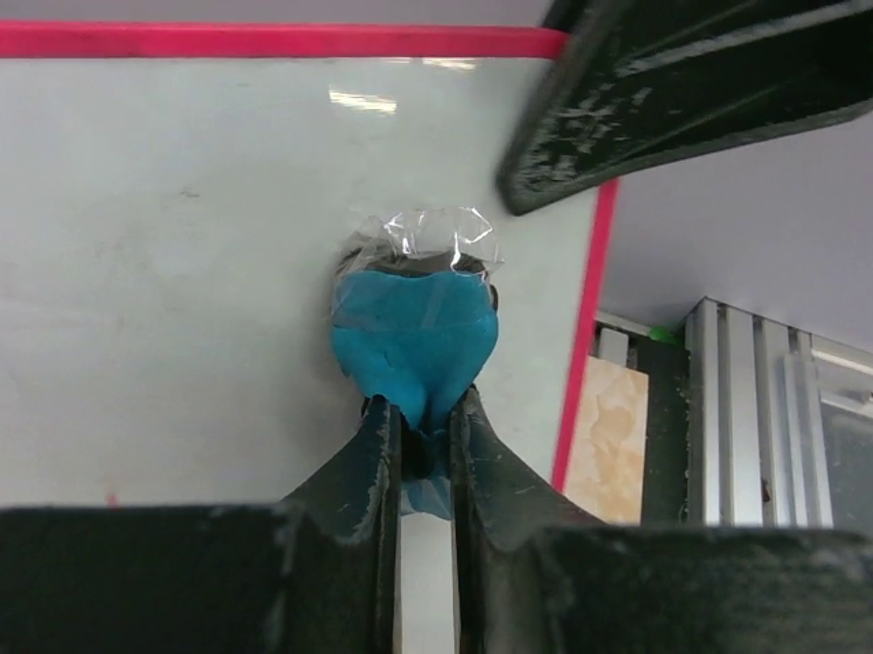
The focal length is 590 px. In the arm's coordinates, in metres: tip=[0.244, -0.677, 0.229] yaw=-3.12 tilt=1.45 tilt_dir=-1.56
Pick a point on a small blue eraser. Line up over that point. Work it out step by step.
Small blue eraser: at (416, 334)
Where the gripper would land: (430, 403)
Gap right in the image ≈ -0.007 m
Gap up in the image ≈ -0.001 m
Image right, in the arm's axes = (cos(yaw), sin(yaw)) = (cos(-3.12), sin(-3.12)) = (-1.000, -0.022)
Image up, in the arm's axes = (-sin(yaw), cos(yaw)) = (0.022, -1.000)
Move = gap right × image right + gap up × image up = -0.007 × (-1.000, -0.022) + (-0.001) × (0.022, -1.000) = (0.007, 0.001) m
New position = tip + move = (0.244, -0.677) + (0.007, 0.001) = (0.251, -0.676) m
Length of the move = √(0.007² + 0.001²) = 0.007 m
Lined up to begin with (within 0.02 m)? 0.007 < 0.02, so yes
